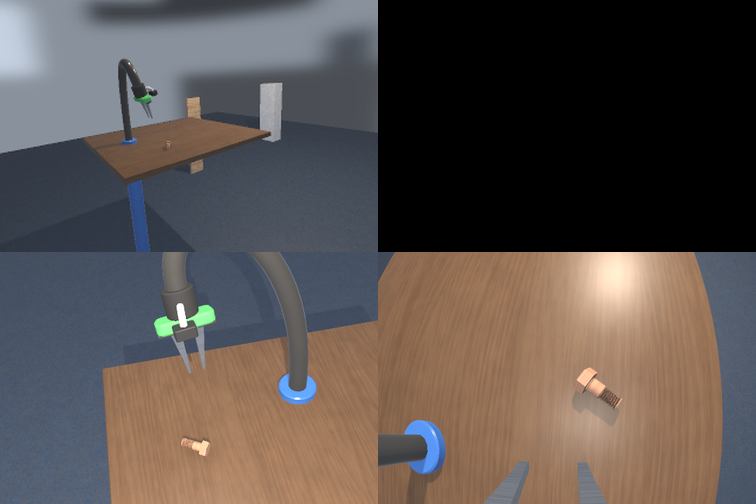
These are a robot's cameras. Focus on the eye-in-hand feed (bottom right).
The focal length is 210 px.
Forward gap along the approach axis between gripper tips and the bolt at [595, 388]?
approximately 163 mm
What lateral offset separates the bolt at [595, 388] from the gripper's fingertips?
right by 41 mm
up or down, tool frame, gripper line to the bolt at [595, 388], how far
up by 17 mm
